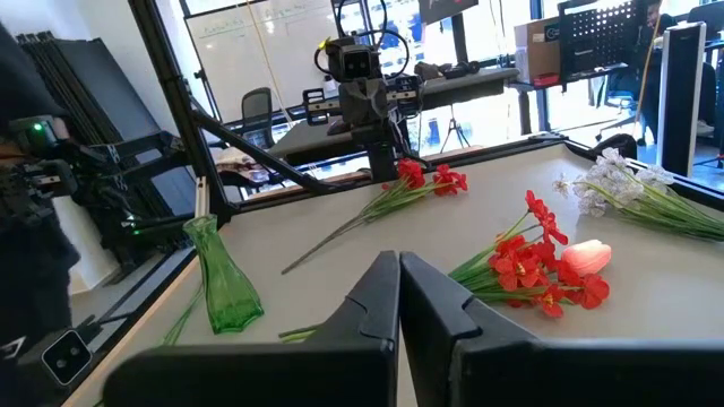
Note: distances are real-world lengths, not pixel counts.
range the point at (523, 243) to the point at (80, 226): 3.393 m
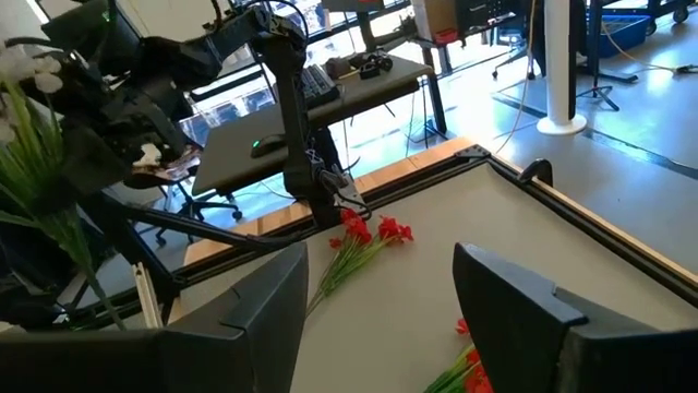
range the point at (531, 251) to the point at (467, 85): 3.362 m
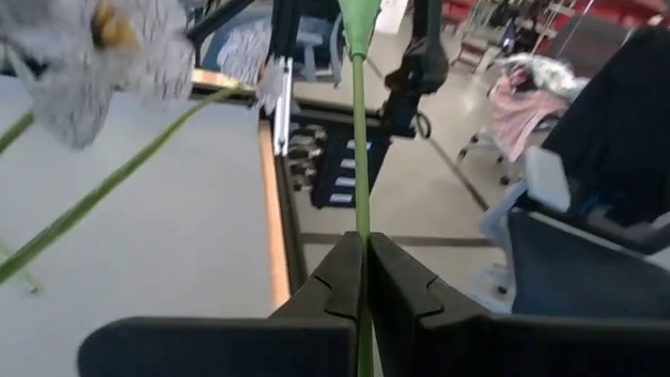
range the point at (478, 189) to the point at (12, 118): 2.351 m
